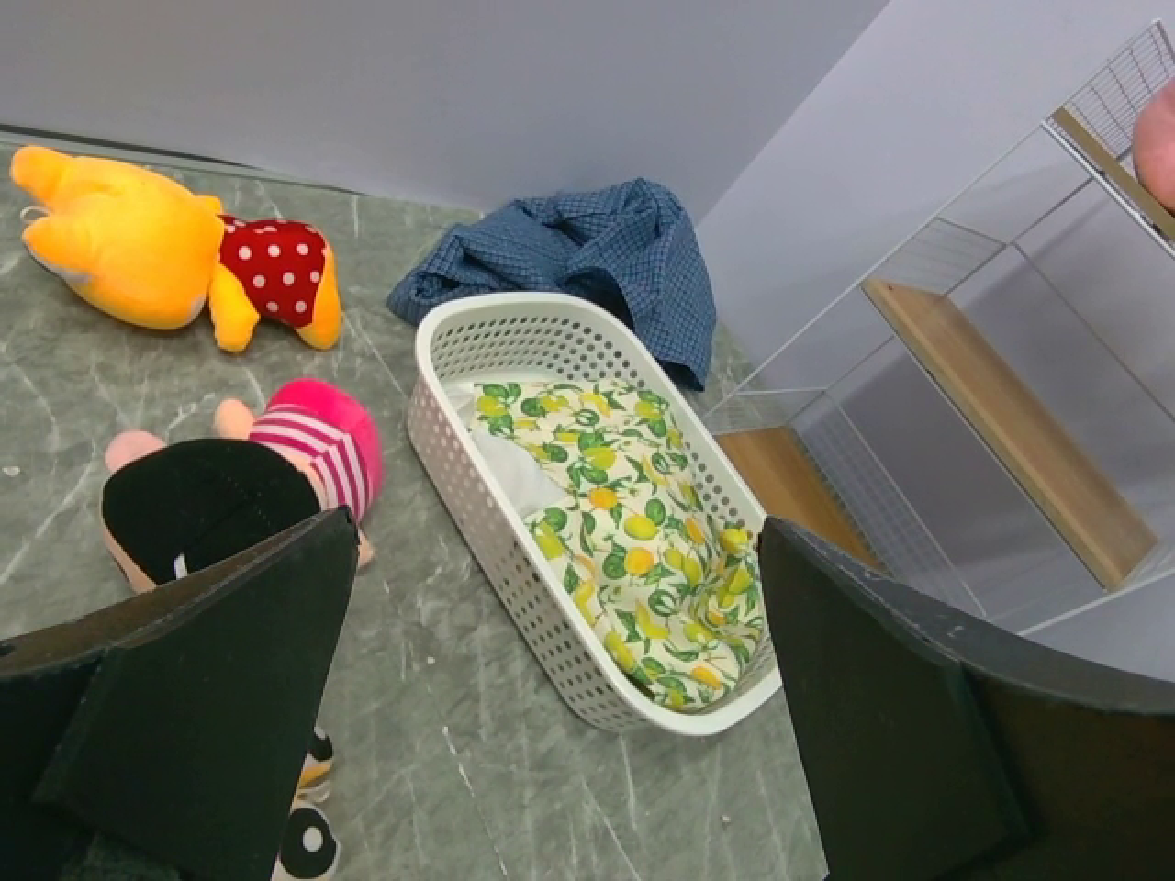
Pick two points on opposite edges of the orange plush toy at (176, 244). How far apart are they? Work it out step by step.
Physical size ≈ 9.0 cm
Edges: (149, 327), (193, 195)
Apparent size = √((193 − 149)² + (327 − 195)²) = 139 px
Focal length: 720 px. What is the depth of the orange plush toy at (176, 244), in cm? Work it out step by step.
Distance = focal length × physical size ÷ apparent size = 720 × 9.0 ÷ 139 = 46.6 cm
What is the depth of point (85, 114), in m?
0.539
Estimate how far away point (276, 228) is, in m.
0.500
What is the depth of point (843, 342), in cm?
85.9
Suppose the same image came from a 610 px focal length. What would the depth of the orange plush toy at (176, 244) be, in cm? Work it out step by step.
Distance = focal length × physical size ÷ apparent size = 610 × 9.0 ÷ 139 = 39.5 cm
